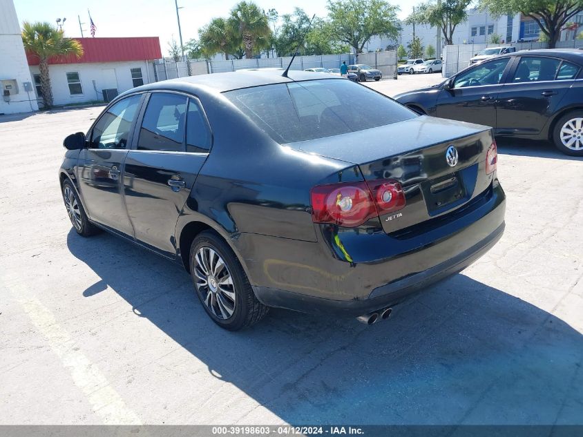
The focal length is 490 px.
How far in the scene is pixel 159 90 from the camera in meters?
4.00

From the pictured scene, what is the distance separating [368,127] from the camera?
3411 mm

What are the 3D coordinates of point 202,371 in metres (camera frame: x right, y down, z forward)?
(-0.56, 0.97, 3.09)

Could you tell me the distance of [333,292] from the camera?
2.67m

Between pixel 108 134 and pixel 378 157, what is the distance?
3007mm

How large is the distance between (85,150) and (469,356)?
4021 millimetres

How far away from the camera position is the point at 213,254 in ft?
11.0

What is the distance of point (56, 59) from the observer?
33302 millimetres

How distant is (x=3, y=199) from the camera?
26.0 ft

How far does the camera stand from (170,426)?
2.63 meters

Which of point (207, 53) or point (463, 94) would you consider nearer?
point (463, 94)

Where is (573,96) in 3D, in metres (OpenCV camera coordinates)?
(4.28, -1.86, 7.41)

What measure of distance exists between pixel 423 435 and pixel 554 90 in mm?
6945

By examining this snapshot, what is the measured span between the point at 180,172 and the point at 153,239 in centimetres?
84

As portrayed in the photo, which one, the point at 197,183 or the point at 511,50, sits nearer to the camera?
the point at 197,183

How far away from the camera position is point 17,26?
30.1 m

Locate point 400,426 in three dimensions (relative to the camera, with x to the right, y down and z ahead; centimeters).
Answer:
(56, 107, 250)

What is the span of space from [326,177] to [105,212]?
2954 millimetres

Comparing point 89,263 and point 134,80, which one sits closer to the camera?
point 89,263

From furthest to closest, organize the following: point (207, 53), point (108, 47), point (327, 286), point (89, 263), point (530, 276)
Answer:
point (207, 53) > point (108, 47) > point (89, 263) > point (530, 276) > point (327, 286)

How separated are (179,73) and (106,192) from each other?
3708cm

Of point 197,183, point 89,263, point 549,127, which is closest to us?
point 197,183

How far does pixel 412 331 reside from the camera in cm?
334
